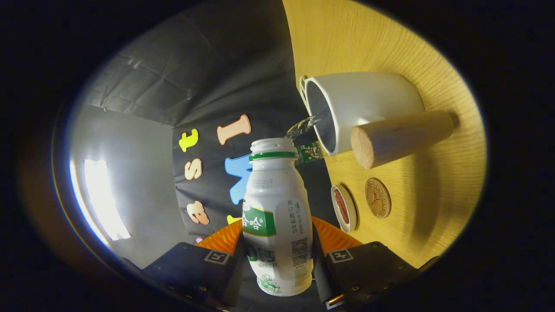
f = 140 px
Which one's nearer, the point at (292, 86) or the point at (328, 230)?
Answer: the point at (328, 230)
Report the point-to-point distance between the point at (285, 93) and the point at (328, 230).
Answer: approximately 1017 millimetres
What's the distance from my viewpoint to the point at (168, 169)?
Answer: approximately 1150 millimetres
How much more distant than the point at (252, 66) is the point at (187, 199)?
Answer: approximately 277 millimetres
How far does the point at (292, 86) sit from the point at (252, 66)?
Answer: approximately 330 millimetres
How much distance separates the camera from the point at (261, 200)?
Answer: approximately 92 millimetres
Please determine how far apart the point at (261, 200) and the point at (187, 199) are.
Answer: approximately 1294 millimetres
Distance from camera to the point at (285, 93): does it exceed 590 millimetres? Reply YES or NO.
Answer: YES
